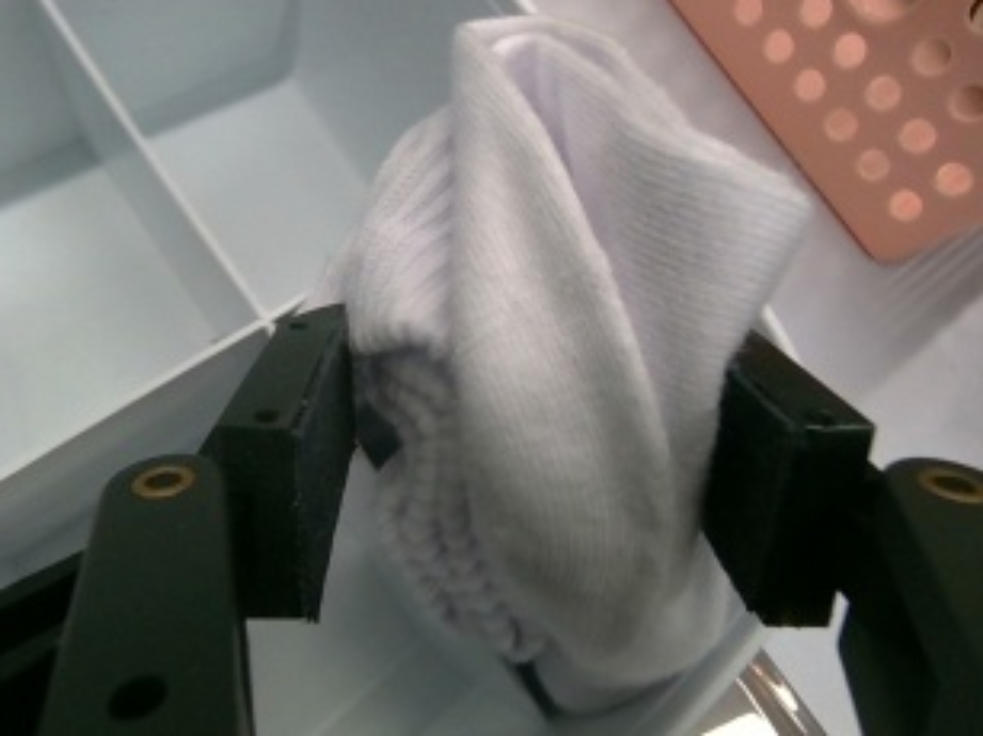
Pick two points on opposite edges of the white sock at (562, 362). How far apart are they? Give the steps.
Actual span ≈ 4.6 cm
Endpoints: (354, 321), (718, 394)
Span in the image = √((718 - 354)² + (394 - 321)²) = 371 px
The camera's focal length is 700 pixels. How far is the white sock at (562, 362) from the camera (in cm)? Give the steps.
Depth = focal length × actual span / span in the image = 700 × 4.6 / 371 = 8.7 cm
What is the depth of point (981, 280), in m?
0.232
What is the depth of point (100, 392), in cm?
15.4
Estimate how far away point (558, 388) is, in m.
0.079
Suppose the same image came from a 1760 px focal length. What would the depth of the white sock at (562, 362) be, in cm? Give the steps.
Depth = focal length × actual span / span in the image = 1760 × 4.6 / 371 = 21.8 cm
